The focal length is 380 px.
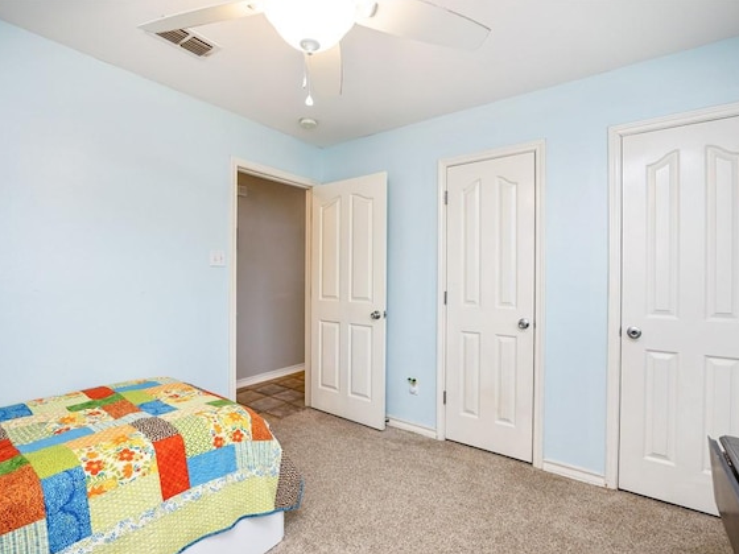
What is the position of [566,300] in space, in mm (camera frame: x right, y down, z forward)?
(1190, 140, 2313)

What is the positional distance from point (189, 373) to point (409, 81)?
233 cm

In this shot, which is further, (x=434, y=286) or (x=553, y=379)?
(x=434, y=286)

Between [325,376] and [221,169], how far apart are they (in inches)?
73.9

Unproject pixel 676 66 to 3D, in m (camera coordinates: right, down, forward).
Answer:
(1.60, -1.10, 2.00)

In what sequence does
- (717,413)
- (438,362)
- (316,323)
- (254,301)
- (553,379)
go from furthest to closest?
(254,301) → (316,323) → (438,362) → (553,379) → (717,413)

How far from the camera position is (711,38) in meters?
1.87

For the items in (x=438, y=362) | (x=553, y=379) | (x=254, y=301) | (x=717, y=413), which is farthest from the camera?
(x=254, y=301)

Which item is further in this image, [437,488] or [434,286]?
[434,286]

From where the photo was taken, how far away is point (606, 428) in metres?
2.18

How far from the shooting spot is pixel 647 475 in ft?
6.78

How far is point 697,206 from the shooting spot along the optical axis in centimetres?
195

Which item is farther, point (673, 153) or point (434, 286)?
point (434, 286)

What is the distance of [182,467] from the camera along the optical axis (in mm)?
1439

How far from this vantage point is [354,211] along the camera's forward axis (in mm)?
3139

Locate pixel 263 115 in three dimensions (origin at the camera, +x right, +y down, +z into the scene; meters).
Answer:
(-0.78, -1.18, 2.80)

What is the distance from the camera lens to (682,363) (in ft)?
6.52

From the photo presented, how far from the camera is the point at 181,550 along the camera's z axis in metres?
1.40

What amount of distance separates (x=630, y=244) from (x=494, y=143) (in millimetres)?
1047

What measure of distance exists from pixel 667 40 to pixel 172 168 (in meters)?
2.80

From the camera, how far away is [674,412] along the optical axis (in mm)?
2007

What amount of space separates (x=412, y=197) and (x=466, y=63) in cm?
105

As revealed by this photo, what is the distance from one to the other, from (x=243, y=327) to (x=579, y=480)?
3.33 metres
